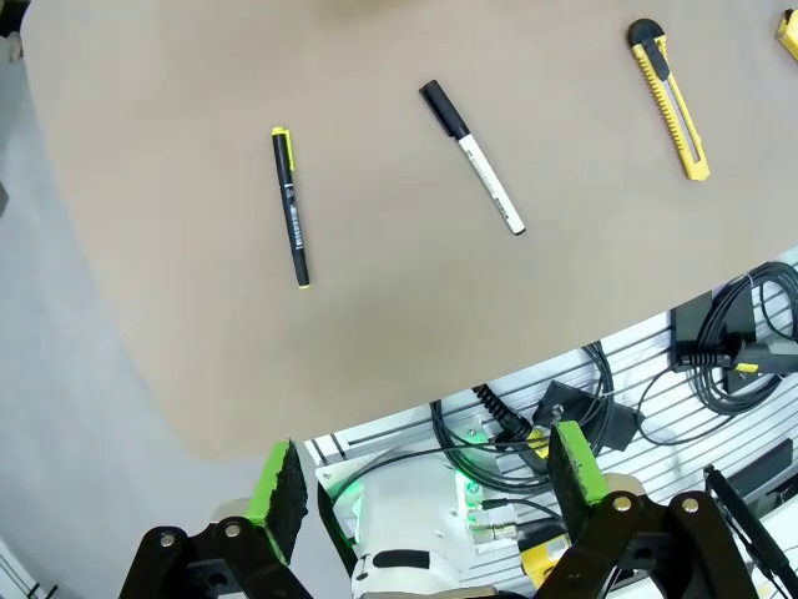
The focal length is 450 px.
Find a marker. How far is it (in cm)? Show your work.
Pixel: (442, 106)
Edge pixels: (426, 83), (523, 231)
Span in the image = sqrt((523 - 426)**2 + (231 - 83)**2) = 177 px
Real span ~ 13.8 cm
Depth = focal length * real span / span in the image = 450 * 13.8 / 177 = 35.1 cm
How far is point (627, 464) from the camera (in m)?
0.569
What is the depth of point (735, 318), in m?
0.480
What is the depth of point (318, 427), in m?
0.419
